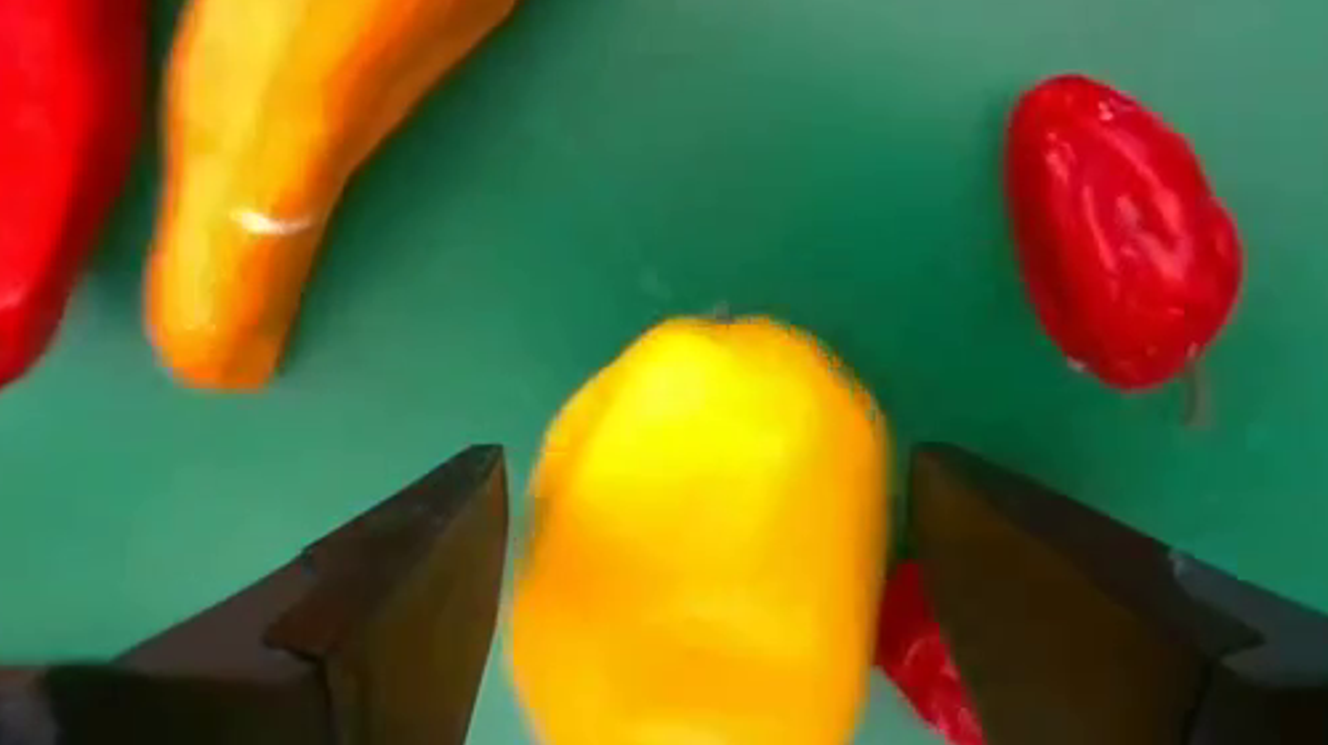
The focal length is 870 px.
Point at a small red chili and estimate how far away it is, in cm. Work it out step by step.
Position in the image: (1121, 230)
Endpoints: (1030, 90), (1192, 365)
Size in the image = sqrt((1192 - 1030)**2 + (365 - 90)**2) = 319 px
True size ~ 4.0 cm
Depth = focal length * true size / size in the image = 870 * 4.0 / 319 = 10.9 cm
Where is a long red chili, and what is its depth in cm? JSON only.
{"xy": [19, 110], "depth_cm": 12.7}
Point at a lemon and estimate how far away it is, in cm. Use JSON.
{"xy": [698, 562], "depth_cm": 9.4}
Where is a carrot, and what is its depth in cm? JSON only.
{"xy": [336, 73], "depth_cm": 11.2}
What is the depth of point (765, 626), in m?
0.094
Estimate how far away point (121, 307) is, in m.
0.168
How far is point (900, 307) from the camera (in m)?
0.131
